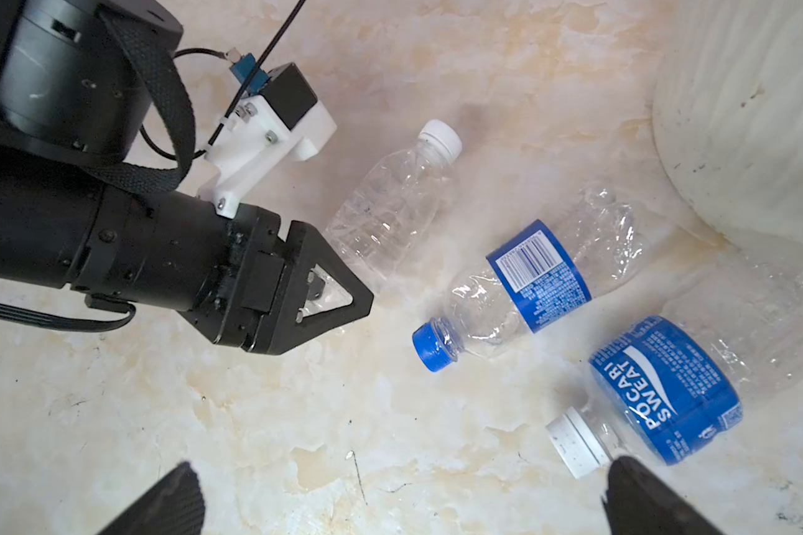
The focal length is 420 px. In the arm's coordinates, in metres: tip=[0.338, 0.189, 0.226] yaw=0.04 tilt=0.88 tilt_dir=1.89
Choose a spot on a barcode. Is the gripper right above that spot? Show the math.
Barcode: pixel (529, 258)
Going straight down, the gripper lands at: (496, 436)
Error right in the image ≈ 0.034 m
Error up in the image ≈ 0.097 m
Image right, in the arm's axes = (cos(yaw), sin(yaw)) = (cos(0.04), sin(0.04)) = (0.999, 0.040)
Image up, in the arm's axes = (-sin(yaw), cos(yaw)) = (-0.040, 0.999)
Move = error right × image right + error up × image up = 0.034 × (0.999, 0.040) + 0.097 × (-0.040, 0.999) = (0.030, 0.098) m
Target = tip + move = (0.338, 0.189) + (0.030, 0.098) = (0.368, 0.287) m
Length of the move = √(0.030² + 0.098²) = 0.102 m
Lined up (within 0.02 m)? 0.102 ≥ 0.02, so no
